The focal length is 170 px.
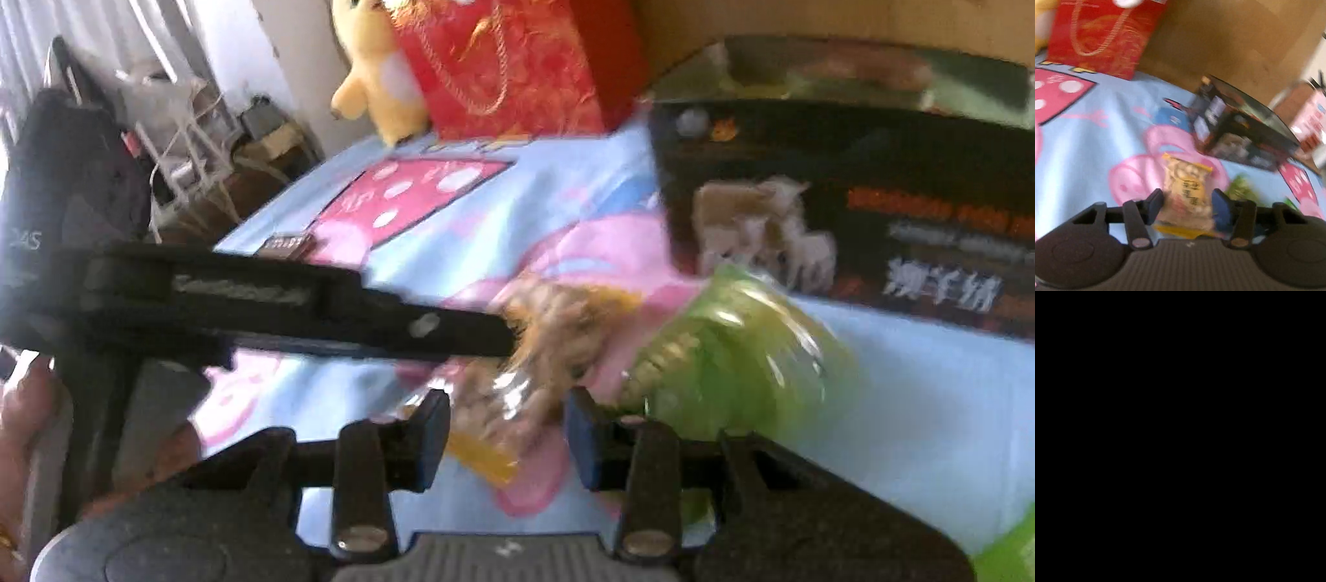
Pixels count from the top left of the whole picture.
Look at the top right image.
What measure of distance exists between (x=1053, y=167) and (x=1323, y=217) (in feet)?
1.788

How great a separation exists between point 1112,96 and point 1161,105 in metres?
0.085

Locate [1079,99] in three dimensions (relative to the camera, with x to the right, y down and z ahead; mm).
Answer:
(-140, -64, 195)

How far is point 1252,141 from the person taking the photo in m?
0.221

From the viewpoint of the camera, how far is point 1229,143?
0.718 ft

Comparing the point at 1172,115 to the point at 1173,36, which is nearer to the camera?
the point at 1172,115

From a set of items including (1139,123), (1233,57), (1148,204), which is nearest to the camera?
(1148,204)

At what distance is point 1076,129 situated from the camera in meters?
0.162

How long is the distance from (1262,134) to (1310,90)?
0.405 m

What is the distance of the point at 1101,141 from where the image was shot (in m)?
0.168

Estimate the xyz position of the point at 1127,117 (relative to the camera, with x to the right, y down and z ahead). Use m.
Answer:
(-0.071, -0.037, 0.214)

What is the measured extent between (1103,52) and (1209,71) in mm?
269

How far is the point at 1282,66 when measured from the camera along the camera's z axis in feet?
1.201

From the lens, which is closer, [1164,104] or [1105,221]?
[1105,221]

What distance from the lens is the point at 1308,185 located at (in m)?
0.359

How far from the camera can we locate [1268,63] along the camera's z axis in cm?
36.8

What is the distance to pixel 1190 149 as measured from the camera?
0.228 m
